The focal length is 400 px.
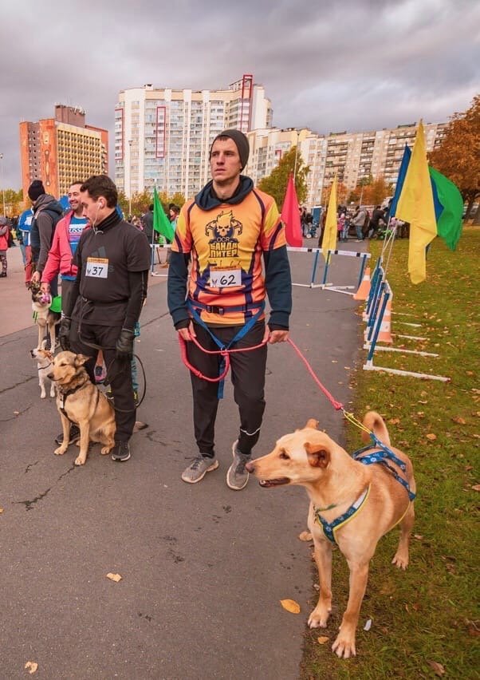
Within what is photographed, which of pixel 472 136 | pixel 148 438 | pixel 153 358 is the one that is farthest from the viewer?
pixel 472 136

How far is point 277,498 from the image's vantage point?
3410 millimetres

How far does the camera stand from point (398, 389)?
564 centimetres

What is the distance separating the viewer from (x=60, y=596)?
7.84 feet

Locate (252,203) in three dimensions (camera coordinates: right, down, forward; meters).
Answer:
(0.09, -0.97, 2.86)

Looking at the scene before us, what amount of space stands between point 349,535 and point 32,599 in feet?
6.17

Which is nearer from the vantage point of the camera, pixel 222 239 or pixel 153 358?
pixel 222 239

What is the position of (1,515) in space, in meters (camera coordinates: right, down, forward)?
(-1.81, 1.33, 3.04)

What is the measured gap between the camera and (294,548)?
2.88 meters

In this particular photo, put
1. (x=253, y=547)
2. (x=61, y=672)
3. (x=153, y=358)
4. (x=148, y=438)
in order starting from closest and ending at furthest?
(x=61, y=672) → (x=253, y=547) → (x=148, y=438) → (x=153, y=358)

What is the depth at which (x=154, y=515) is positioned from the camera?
313 centimetres

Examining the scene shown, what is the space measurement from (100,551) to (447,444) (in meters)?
3.56

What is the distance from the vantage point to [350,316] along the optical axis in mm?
10133

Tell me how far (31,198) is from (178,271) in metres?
4.14

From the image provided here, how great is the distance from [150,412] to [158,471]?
1.25m

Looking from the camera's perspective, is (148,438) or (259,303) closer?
(259,303)

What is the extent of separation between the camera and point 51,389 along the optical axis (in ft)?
16.4

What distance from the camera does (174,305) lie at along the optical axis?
3.21 metres

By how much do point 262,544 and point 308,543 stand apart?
0.35 metres

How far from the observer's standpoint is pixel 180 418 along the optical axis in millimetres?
4707

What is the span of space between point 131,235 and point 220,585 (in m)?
2.69

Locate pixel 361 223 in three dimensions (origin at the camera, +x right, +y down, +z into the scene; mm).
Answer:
(8918, -8567, 29453)

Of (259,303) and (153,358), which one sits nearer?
(259,303)
